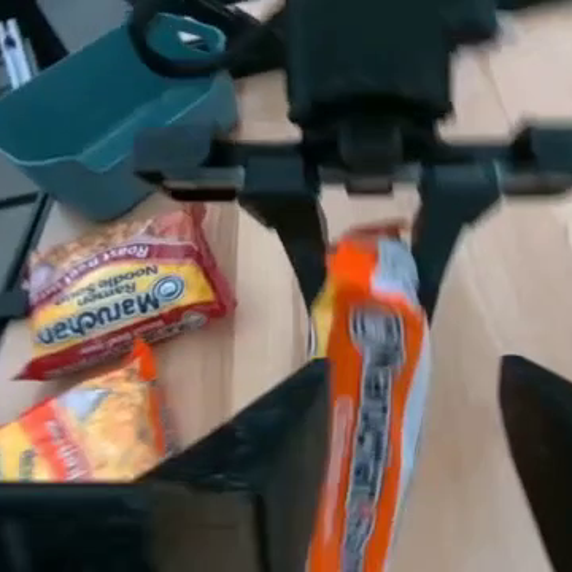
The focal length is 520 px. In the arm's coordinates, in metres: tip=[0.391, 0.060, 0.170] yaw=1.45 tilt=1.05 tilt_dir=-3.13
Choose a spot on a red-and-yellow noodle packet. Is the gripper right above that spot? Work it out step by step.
Red-and-yellow noodle packet: pixel (127, 285)
Spot straight below the gripper: (465, 555)
Error right in the picture ~ -0.199 m
Error up in the picture ~ 0.159 m
Picture right, in the arm's axes = (cos(yaw), sin(yaw)) = (cos(1.45), sin(1.45)) = (0.121, 0.993)
Picture up, in the arm's axes = (-sin(yaw), cos(yaw)) = (-0.993, 0.121)
Move = error right * picture right + error up * picture up = -0.199 * (0.121, 0.993) + 0.159 * (-0.993, 0.121) = (-0.182, -0.178) m
Target = tip + move = (0.391, 0.060) + (-0.182, -0.178) = (0.209, -0.118) m
Length of the move = sqrt((-0.182)**2 + (-0.178)**2) = 0.255 m
Lined up (within 0.02 m)? 0.255 >= 0.02, so no
